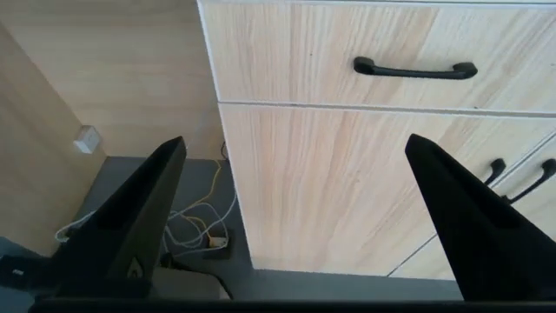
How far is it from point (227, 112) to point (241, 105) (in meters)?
0.03

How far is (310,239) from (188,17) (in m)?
0.70

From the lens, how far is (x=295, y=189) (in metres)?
0.59

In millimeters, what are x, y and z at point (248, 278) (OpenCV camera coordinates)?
(-102, 441, 1032)

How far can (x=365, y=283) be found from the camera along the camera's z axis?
102.5 centimetres

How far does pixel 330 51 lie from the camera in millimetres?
302

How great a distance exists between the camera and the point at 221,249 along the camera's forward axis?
3.608 ft

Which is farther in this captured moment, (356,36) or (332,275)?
(332,275)

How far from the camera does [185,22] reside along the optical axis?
787 millimetres

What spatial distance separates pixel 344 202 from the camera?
63.7 centimetres

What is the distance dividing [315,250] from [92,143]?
1.03 m

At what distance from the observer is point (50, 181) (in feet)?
3.43

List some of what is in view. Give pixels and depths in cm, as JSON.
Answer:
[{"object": "drawers", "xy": [287, 52], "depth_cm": 30.3}]

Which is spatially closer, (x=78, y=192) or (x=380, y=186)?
(x=380, y=186)

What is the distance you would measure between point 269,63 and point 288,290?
895 mm

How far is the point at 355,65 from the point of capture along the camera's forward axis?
0.31m

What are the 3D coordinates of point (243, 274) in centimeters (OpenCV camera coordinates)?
(-12.2, 43.0, 104.3)

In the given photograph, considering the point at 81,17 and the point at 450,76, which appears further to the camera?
the point at 81,17
